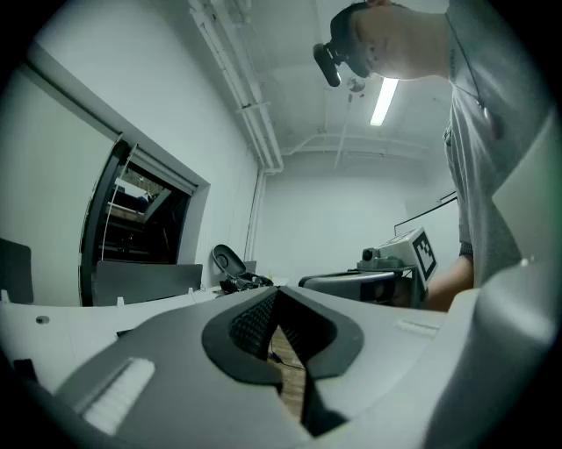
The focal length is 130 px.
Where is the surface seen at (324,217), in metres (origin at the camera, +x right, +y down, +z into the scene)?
(0.861, -0.089, 2.404)

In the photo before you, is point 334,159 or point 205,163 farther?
point 334,159

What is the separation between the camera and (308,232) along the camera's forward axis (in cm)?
238.4

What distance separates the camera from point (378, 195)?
2317 mm

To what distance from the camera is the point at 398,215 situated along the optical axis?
214.8cm

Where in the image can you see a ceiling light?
(385, 98)

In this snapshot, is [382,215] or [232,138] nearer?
[232,138]

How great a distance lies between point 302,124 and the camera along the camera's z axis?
2.29 m

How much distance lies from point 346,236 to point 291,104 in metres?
2.57

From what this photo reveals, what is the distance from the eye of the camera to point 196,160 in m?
1.00

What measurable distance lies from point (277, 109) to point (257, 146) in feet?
2.87

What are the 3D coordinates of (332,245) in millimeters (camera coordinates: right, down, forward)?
(964, 437, 2253)

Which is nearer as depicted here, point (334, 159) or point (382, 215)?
point (382, 215)

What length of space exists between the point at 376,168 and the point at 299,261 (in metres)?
2.65

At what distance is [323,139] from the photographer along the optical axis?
8.246ft

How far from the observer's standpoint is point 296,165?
9.167ft

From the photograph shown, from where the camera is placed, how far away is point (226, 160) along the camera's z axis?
1.45m

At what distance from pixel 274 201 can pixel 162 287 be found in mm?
2275
